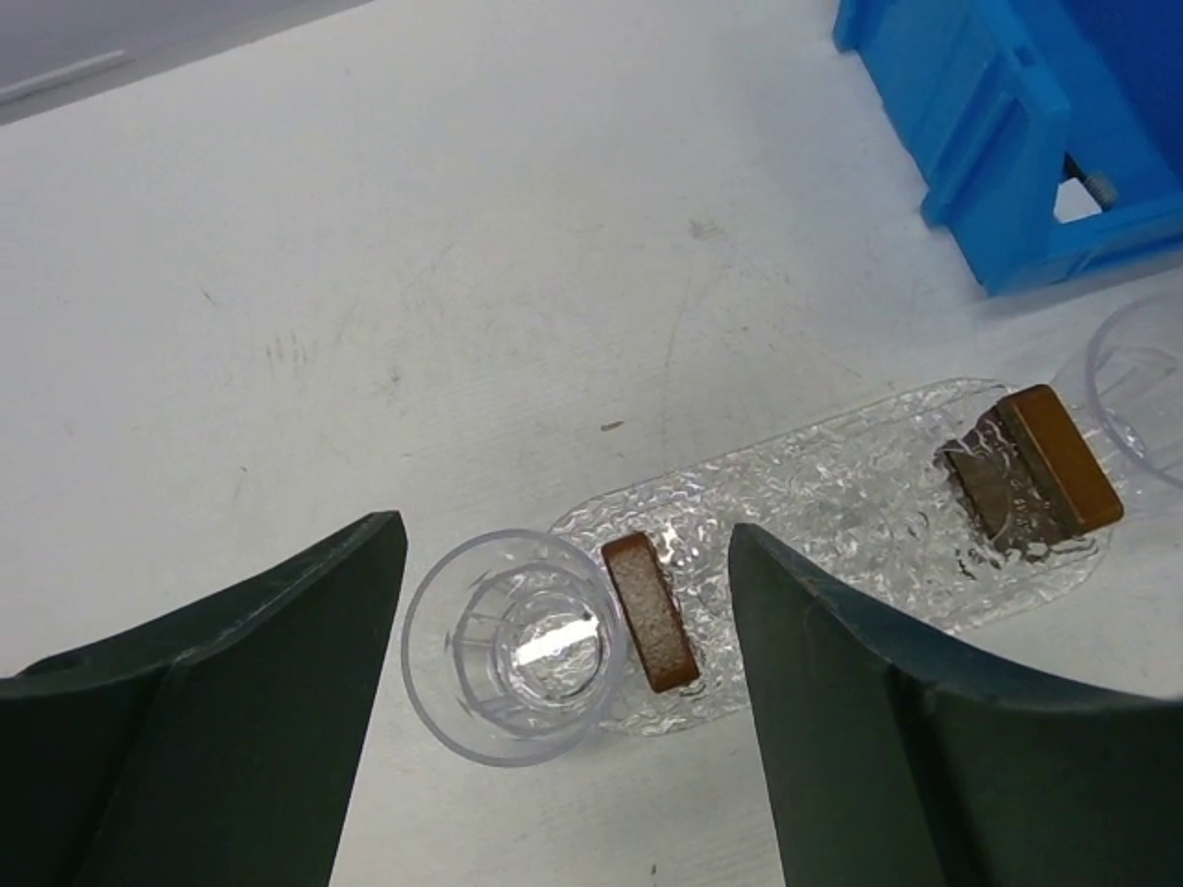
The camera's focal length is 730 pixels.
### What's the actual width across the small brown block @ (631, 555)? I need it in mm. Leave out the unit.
18

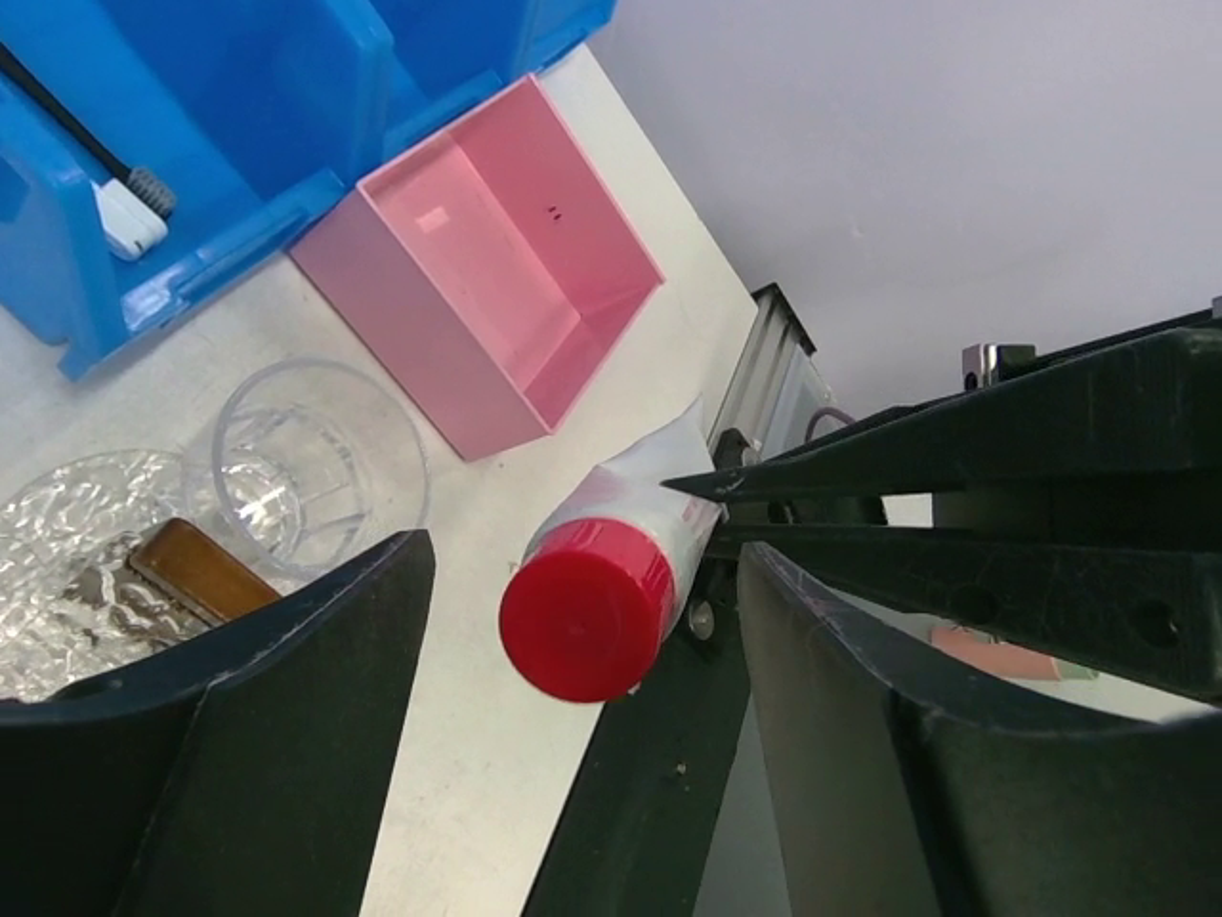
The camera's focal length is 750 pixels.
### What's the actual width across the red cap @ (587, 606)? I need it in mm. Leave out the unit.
25

